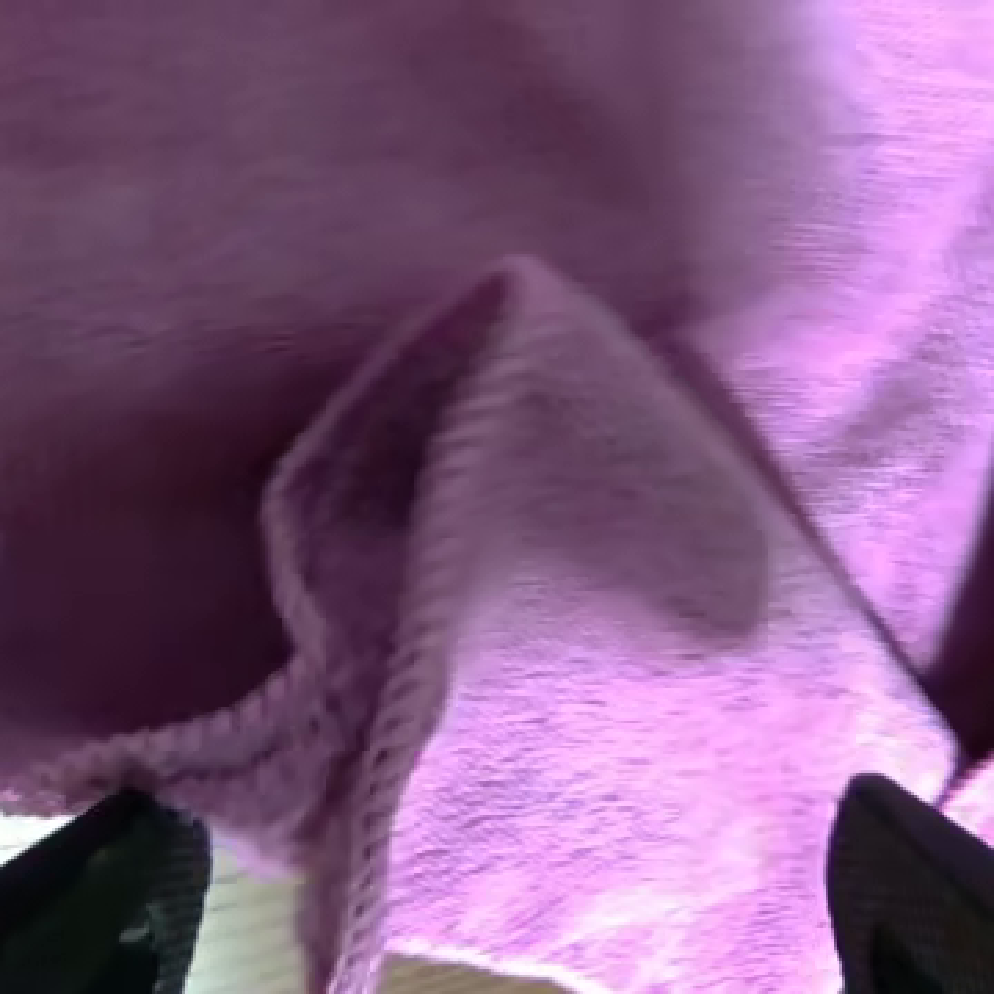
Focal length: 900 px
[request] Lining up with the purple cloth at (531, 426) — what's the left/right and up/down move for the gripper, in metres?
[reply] 0.004 m to the right and 0.034 m up, then it's aligned.
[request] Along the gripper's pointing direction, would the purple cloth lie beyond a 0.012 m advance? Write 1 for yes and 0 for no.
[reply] 1
